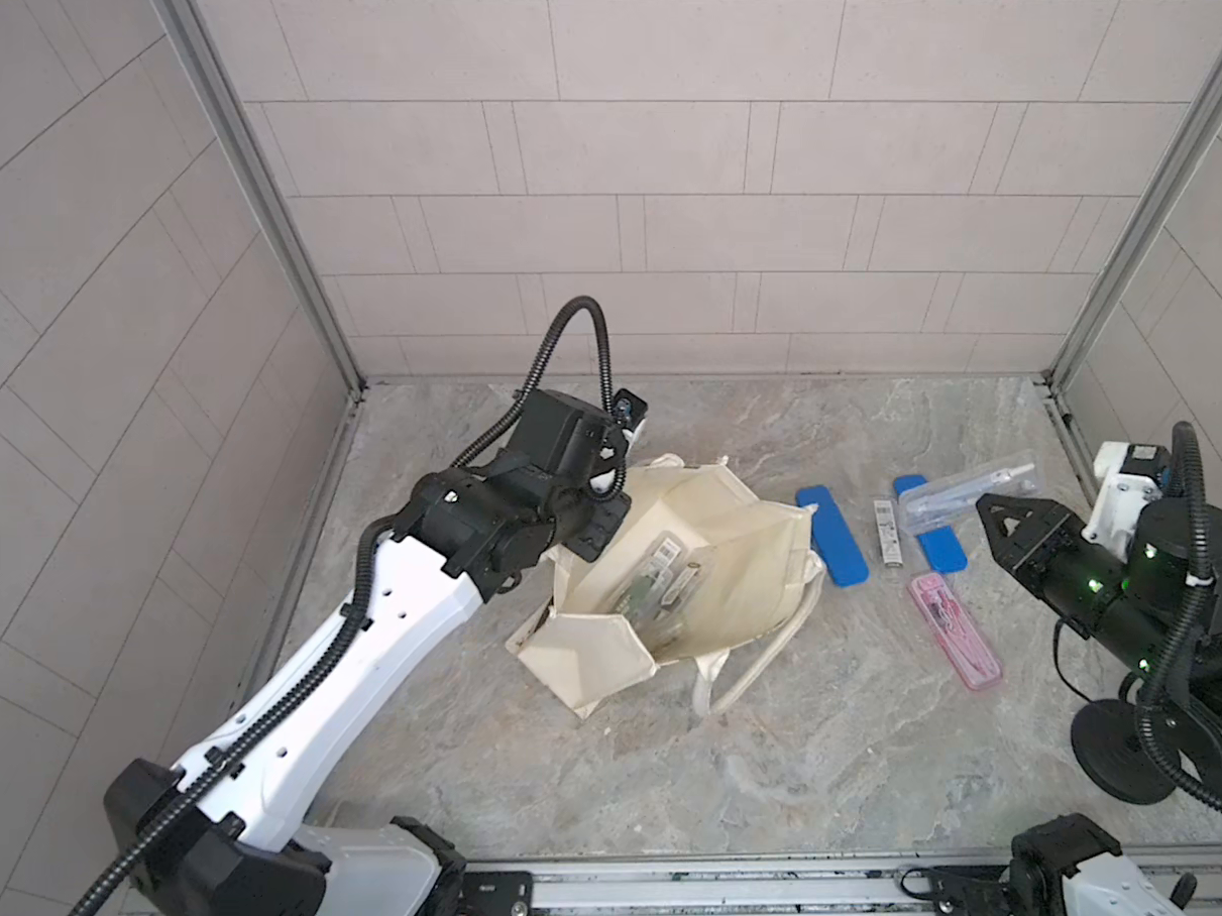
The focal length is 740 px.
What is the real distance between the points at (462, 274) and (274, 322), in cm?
26.5
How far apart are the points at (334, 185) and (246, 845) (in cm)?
84.8
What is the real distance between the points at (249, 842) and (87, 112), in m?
0.686
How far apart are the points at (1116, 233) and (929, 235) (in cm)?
25.9
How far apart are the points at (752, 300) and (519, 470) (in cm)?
69.3
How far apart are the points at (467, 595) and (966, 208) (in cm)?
86.5
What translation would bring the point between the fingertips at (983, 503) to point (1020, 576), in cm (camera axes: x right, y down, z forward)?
-1.6, 4.3, -10.3
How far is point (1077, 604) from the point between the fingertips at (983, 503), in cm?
12.7
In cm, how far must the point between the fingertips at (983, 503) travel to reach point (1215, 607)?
21.6
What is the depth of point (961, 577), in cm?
98.0
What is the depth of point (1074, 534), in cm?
53.5
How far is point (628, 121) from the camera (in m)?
0.929
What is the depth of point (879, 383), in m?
1.212
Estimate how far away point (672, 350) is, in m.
1.216
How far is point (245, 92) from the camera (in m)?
0.888
